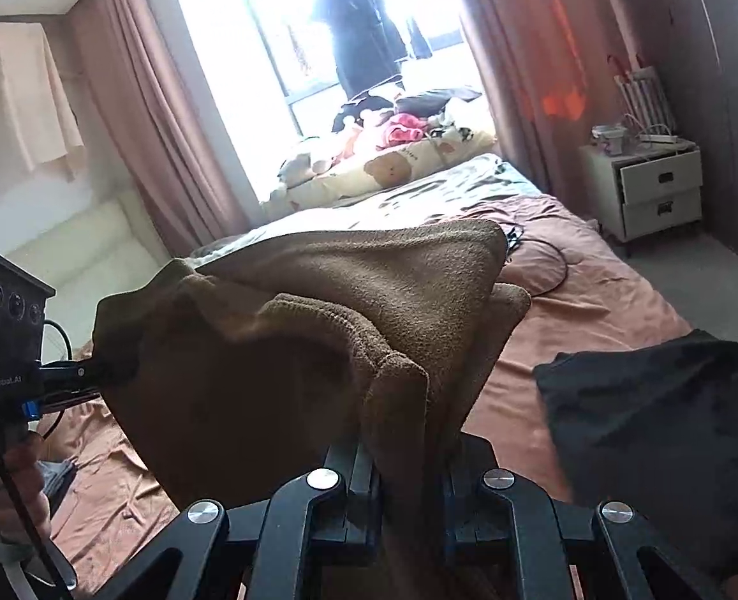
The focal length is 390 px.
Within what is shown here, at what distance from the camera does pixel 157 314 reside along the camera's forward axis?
7.22 inches

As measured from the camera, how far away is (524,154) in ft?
5.247

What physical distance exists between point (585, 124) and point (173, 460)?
75.13 inches

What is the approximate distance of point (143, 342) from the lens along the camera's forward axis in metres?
0.188

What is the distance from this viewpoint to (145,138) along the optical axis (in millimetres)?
1545

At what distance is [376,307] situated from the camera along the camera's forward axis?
4.69 inches

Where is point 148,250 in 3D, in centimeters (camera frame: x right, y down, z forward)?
(-111.8, -24.6, 182.9)

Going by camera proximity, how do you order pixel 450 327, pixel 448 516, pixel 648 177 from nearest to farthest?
1. pixel 448 516
2. pixel 450 327
3. pixel 648 177

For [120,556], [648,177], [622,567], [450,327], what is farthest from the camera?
[648,177]

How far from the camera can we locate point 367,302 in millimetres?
122

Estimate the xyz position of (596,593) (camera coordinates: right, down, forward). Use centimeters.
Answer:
(4.2, 5.7, 5.4)

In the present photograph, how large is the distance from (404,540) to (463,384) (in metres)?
0.044

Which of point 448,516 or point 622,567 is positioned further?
point 448,516

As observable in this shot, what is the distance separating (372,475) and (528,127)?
1793mm

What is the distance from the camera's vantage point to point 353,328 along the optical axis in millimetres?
110

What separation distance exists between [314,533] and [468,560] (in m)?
0.032

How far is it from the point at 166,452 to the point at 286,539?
157 millimetres

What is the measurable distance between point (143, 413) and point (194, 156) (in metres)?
1.705

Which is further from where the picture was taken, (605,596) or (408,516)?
(408,516)

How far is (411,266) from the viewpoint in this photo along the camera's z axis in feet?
0.422

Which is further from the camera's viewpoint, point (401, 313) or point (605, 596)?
point (401, 313)

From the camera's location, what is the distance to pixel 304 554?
63mm

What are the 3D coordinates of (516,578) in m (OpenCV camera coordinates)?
(0.024, 0.047, 0.053)
